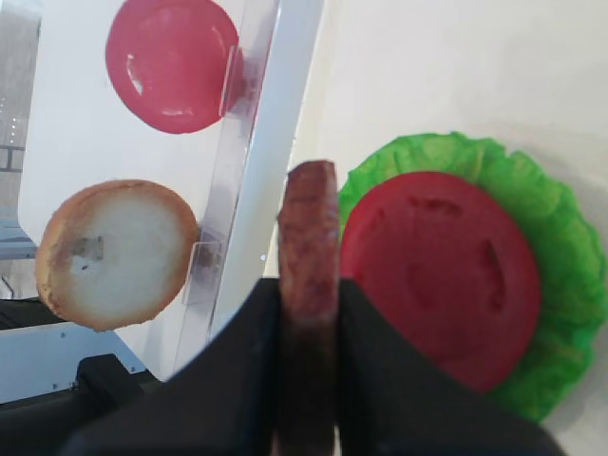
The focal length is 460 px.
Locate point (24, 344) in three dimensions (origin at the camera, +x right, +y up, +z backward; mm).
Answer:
(-513, -237, -849)

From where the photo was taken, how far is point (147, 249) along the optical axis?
0.295m

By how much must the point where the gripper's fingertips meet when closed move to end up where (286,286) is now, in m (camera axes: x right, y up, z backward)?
(-0.004, 0.009, 0.023)

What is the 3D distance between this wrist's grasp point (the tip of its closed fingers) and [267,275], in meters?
0.171

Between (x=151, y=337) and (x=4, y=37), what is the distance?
10.457ft

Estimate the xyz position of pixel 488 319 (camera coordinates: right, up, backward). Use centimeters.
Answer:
(6.0, -3.5, -15.4)

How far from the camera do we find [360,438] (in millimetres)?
75

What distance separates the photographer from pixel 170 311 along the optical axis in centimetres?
37.1

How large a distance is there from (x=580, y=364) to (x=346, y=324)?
9.2 cm

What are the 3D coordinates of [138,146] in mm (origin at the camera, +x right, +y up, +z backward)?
(-147, 58, -407)

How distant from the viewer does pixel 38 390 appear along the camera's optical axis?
2.802ft

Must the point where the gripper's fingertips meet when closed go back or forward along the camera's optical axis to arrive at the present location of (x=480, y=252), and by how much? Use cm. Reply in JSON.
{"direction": "forward", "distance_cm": 3.4}

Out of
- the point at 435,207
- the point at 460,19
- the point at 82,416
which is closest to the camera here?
the point at 435,207

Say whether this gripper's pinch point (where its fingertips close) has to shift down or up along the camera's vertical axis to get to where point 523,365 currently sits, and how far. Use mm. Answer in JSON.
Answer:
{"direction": "down", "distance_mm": 24}

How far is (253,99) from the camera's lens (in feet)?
0.872

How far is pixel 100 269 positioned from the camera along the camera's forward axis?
277 mm

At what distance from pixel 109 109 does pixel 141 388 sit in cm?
26.1

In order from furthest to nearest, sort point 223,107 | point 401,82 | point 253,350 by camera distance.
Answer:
point 223,107
point 401,82
point 253,350

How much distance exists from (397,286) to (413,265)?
11mm

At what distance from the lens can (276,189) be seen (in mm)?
279

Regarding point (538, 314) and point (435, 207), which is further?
point (435, 207)

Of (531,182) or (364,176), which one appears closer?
(531,182)

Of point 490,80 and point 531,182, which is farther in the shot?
point 490,80

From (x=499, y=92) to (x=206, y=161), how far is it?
21.1cm

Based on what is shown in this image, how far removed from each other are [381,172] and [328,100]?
7.1 cm

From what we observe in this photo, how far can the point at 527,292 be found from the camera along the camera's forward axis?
0.483 feet

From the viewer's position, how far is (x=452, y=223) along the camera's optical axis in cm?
16.5
